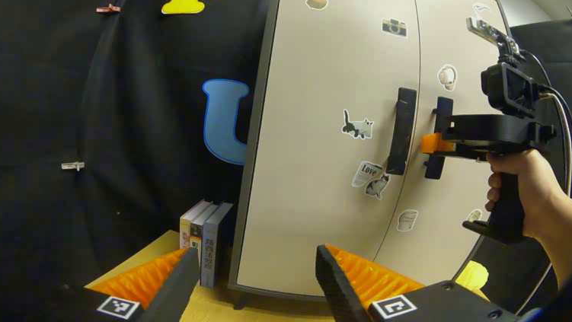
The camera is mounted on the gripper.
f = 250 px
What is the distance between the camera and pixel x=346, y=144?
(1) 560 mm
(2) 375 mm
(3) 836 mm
2
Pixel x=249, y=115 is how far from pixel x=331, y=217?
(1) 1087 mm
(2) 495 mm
2
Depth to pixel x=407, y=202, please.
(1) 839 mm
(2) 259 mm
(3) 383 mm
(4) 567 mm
3
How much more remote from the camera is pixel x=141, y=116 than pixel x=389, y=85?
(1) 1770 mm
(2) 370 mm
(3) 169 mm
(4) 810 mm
2
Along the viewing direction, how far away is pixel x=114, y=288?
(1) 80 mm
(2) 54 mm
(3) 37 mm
1
